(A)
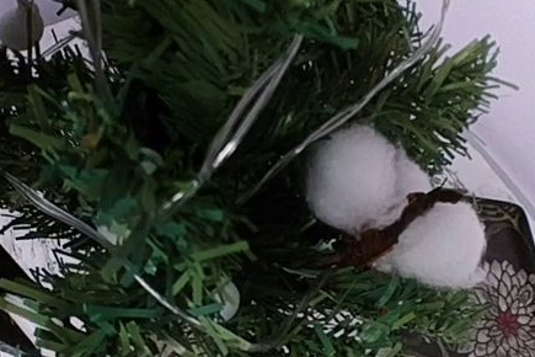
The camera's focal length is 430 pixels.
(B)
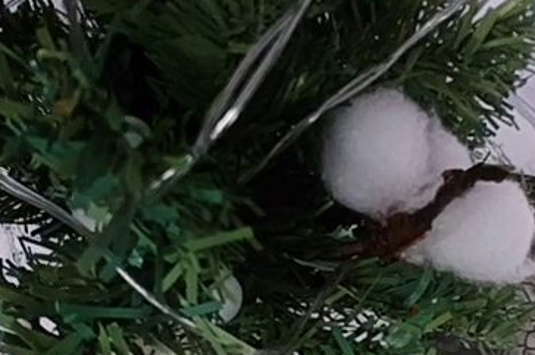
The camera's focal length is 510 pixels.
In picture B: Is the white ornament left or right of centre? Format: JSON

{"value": "right"}

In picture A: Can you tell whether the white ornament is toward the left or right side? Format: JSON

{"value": "right"}

